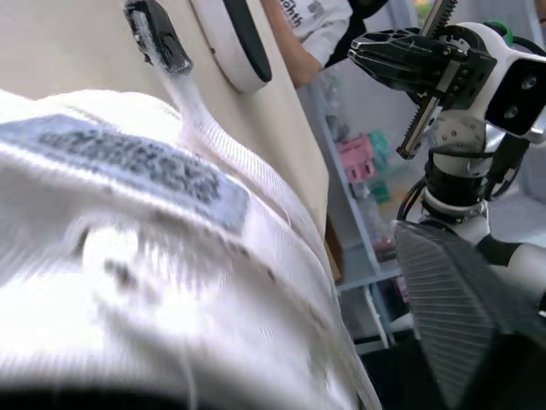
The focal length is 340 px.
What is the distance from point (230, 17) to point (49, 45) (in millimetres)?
173

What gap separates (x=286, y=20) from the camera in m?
0.930

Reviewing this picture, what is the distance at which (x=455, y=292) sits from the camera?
69mm

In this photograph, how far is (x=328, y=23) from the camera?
0.986m

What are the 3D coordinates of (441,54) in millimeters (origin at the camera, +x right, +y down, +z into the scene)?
(105, -94, 205)

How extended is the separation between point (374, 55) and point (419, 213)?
0.782 feet

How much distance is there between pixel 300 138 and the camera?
0.496m

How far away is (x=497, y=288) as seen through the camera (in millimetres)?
66

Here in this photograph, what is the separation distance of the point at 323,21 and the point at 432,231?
3.464 ft

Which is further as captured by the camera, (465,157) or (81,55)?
(465,157)

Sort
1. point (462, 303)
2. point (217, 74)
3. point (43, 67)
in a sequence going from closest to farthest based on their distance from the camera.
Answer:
1. point (462, 303)
2. point (43, 67)
3. point (217, 74)

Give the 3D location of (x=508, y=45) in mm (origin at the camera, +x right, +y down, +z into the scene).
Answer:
(161, -110, 225)

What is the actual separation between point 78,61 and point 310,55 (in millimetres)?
965

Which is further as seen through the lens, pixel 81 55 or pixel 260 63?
pixel 260 63

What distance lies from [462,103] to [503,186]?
140 mm

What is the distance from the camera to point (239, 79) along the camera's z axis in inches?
11.13

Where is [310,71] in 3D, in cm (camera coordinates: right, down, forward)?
(11.6, -40.8, 100.9)

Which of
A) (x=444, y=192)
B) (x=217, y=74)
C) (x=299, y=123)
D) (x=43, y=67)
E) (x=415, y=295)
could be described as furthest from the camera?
(x=299, y=123)

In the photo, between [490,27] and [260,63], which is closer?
[490,27]

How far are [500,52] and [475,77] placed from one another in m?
0.024

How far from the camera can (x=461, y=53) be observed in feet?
0.668

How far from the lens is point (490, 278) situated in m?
0.067

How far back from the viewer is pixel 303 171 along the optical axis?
44.0cm
